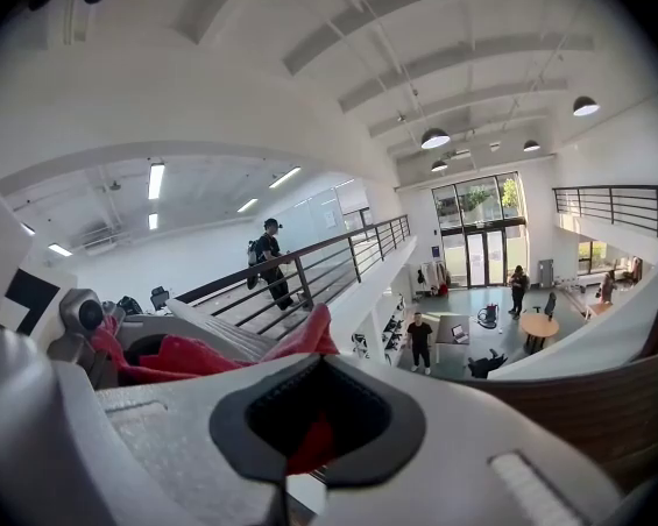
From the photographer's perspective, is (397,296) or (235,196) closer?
(397,296)

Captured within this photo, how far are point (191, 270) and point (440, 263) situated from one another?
897.6 cm

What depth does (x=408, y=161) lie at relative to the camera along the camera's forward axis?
5742mm

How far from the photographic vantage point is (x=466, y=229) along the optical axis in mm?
5614

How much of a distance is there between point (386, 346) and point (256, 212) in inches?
248.06

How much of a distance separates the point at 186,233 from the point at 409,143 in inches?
305.48

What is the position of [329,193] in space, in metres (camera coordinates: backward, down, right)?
(-4.837, -1.980, 0.006)

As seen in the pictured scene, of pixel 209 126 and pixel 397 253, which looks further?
pixel 397 253

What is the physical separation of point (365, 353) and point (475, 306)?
14.839 feet

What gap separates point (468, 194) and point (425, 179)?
170.1 centimetres

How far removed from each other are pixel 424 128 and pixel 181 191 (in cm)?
705.6

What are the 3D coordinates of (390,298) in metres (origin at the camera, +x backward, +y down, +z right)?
(-4.248, 0.887, 1.555)

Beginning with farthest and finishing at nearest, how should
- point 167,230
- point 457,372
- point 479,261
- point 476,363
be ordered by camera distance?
point 479,261 → point 167,230 → point 457,372 → point 476,363

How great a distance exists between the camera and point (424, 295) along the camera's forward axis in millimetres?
6800

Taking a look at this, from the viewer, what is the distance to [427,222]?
20.241ft

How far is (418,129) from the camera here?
395.9 cm

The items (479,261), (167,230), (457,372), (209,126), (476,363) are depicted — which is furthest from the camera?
(479,261)

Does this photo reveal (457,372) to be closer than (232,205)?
Yes

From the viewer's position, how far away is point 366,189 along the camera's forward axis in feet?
13.678

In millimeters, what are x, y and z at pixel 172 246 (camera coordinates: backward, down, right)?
(-4536, -580, -5036)

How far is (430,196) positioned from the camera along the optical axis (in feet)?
19.202

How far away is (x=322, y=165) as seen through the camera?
2.397 metres

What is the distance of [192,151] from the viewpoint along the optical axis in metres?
1.082
